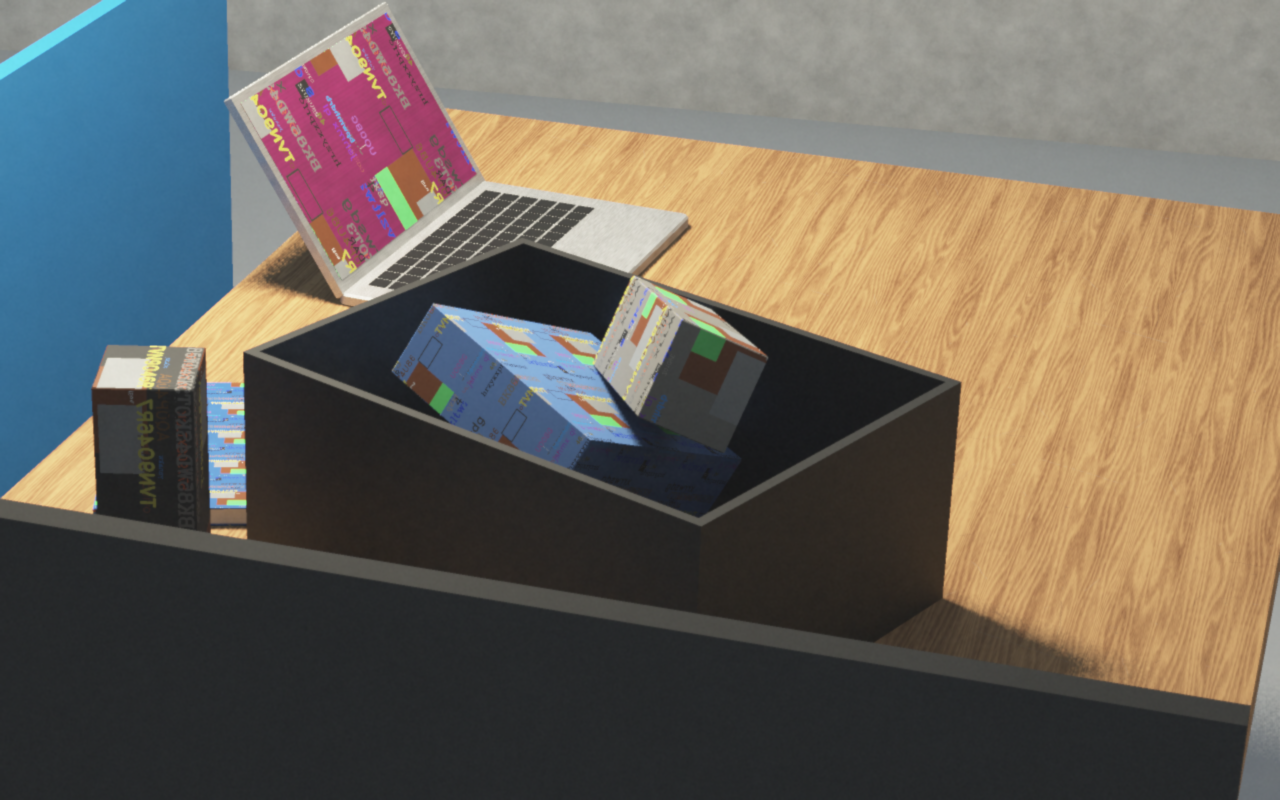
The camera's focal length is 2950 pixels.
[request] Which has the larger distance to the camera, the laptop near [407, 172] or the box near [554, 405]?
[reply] The laptop
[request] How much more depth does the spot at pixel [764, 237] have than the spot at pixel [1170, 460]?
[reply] 0.42 m
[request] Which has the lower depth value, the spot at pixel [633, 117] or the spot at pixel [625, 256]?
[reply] The spot at pixel [625, 256]
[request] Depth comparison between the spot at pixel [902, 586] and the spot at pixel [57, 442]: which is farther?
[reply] The spot at pixel [57, 442]
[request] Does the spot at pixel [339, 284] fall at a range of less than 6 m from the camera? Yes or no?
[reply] Yes
